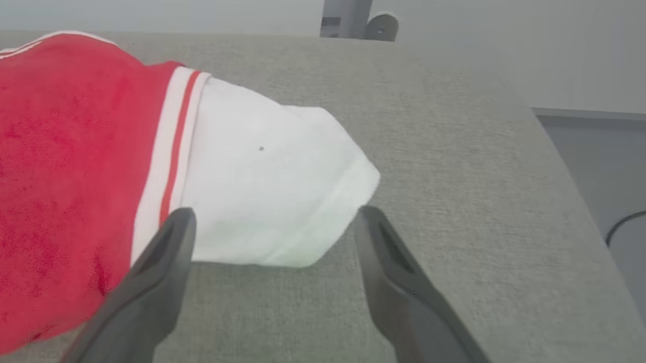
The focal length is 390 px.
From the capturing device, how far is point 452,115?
32.0cm

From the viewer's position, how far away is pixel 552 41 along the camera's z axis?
2.230 ft

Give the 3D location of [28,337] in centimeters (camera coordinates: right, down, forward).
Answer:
(-12.7, 6.8, 15.7)

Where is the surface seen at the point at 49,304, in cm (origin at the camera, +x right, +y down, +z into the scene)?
(-11.7, 5.4, 15.8)

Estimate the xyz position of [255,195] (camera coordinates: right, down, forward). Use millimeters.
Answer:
(-33, 7, 192)

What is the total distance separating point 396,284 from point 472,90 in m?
0.30

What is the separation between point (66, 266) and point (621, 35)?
846mm

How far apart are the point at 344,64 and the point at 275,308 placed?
0.22 metres

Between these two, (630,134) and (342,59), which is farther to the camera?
(630,134)

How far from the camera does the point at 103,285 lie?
165 mm

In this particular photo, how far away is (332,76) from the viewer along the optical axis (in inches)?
12.81

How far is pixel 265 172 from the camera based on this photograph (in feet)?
0.63

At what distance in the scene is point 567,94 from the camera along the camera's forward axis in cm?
78.7

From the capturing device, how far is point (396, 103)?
31.7 cm

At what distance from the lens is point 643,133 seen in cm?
90.3

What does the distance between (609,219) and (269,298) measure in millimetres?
773

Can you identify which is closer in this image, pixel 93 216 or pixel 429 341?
pixel 429 341

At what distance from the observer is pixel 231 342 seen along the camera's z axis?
187 millimetres

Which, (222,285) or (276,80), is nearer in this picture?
(222,285)

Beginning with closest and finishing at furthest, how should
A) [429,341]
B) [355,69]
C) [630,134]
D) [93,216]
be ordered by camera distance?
[429,341]
[93,216]
[355,69]
[630,134]

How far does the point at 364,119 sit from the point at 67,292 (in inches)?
8.60

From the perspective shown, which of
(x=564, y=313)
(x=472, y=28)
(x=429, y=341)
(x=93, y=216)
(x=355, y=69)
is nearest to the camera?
(x=429, y=341)

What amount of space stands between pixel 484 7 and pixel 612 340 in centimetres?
51.9
